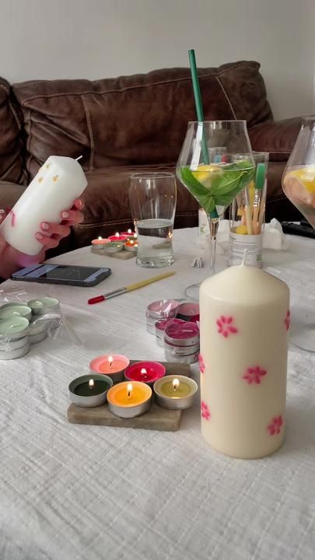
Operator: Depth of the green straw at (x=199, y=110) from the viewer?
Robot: Maybe 0.925 m.
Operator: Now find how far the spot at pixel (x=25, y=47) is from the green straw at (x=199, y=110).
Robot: Around 1.446 m, point to point.
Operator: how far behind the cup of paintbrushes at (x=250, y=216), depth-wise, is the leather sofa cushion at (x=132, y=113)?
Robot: My estimate is 1.185 m.
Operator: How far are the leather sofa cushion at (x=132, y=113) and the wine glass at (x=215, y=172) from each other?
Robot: My estimate is 1.352 m.
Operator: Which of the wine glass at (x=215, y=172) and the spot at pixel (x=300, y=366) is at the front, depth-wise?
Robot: The spot at pixel (x=300, y=366) sits closer.
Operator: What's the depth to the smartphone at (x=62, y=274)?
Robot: 1.004 m.
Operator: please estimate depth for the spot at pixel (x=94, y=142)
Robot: Somewhere near 2.151 m.
